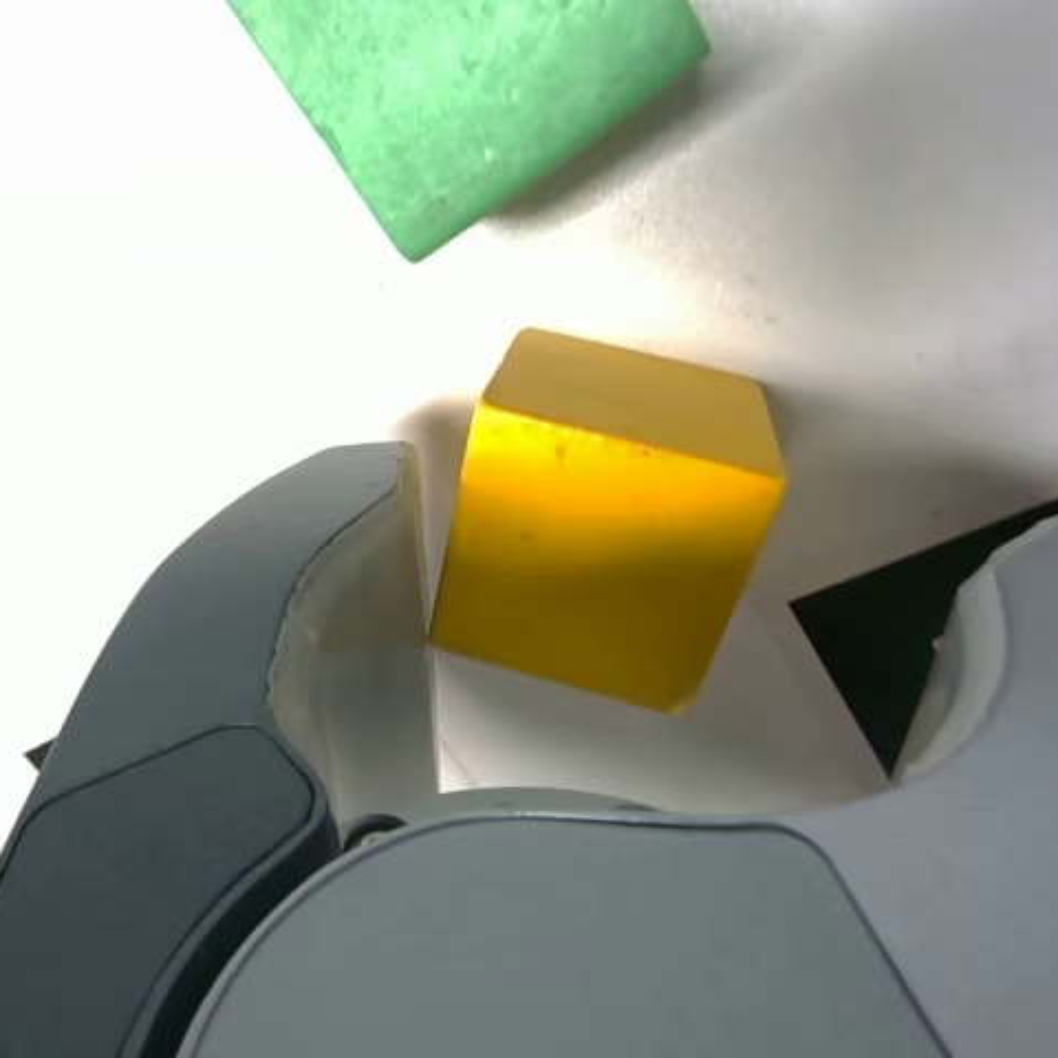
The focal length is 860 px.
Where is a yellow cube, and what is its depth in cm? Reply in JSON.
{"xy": [622, 483], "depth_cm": 11.1}
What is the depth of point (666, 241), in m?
0.13
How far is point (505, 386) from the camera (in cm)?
11.8
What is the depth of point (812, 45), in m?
0.12
